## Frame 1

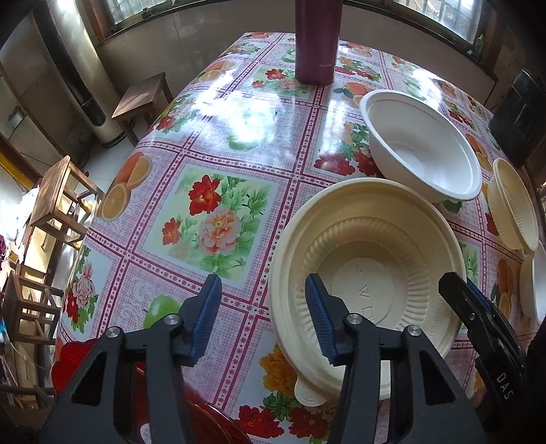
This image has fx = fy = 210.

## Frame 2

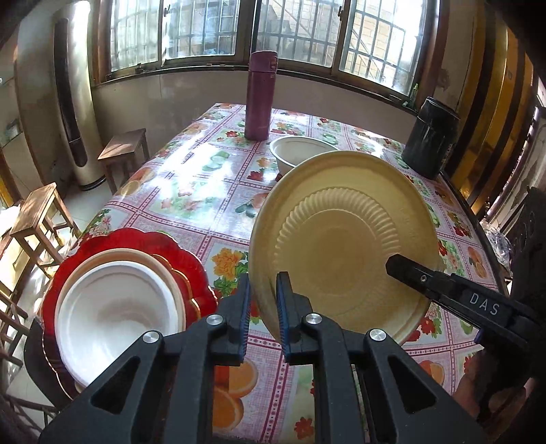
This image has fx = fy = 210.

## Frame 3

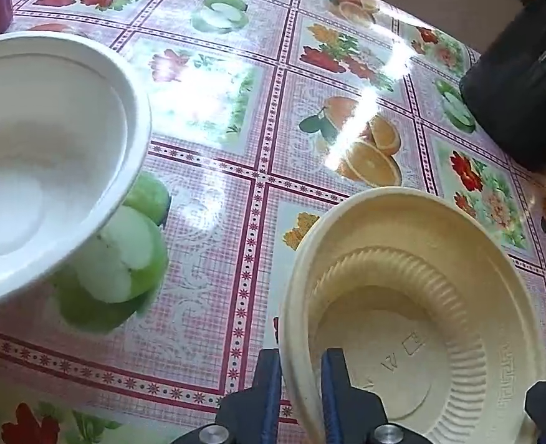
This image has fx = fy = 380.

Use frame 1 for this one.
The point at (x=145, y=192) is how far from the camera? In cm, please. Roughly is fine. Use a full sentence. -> The distance between the lens and the point at (x=145, y=192) is 19 cm.
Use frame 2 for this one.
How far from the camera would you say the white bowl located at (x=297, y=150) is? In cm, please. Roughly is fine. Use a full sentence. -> The estimated depth of the white bowl located at (x=297, y=150) from the camera is 41 cm.
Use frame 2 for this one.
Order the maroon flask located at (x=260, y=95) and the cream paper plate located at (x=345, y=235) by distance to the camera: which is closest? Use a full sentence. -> For the maroon flask located at (x=260, y=95) versus the cream paper plate located at (x=345, y=235), closer to the camera is the cream paper plate.
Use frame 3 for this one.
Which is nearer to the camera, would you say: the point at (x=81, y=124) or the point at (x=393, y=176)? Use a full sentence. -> Of the point at (x=81, y=124) and the point at (x=393, y=176), the lower depth value goes to the point at (x=81, y=124).
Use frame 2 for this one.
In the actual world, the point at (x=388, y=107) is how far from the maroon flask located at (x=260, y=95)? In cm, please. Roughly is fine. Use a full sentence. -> Measured in 3D, the distance from the point at (x=388, y=107) to the maroon flask located at (x=260, y=95) is 114 cm.
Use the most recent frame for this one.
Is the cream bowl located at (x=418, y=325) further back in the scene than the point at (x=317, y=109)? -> No.
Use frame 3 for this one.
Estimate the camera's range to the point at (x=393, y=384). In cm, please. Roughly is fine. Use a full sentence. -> The point at (x=393, y=384) appears at a camera distance of 16 cm.
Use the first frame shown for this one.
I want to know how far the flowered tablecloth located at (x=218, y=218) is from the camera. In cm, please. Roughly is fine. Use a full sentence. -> The flowered tablecloth located at (x=218, y=218) has a depth from the camera of 18 cm.
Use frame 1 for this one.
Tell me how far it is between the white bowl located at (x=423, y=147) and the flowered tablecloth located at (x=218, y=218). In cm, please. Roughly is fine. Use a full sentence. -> In the real scene, the white bowl located at (x=423, y=147) and the flowered tablecloth located at (x=218, y=218) are separated by 25 cm, point to point.
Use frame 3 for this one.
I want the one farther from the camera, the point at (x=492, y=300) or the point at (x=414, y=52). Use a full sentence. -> Of the point at (x=492, y=300) and the point at (x=414, y=52), the one sitting further away is the point at (x=414, y=52).
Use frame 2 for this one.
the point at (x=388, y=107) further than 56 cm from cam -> Yes.
